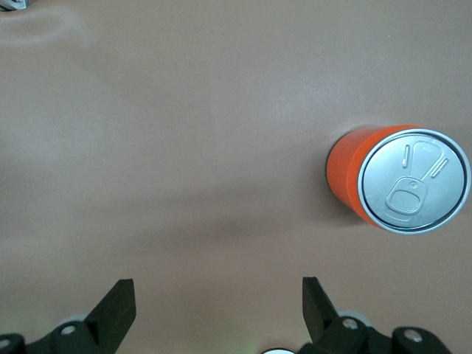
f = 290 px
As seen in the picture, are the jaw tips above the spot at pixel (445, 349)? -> yes
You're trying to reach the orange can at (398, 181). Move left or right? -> right
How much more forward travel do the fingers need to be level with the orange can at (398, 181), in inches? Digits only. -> 10.9
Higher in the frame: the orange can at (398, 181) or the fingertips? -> the orange can at (398, 181)
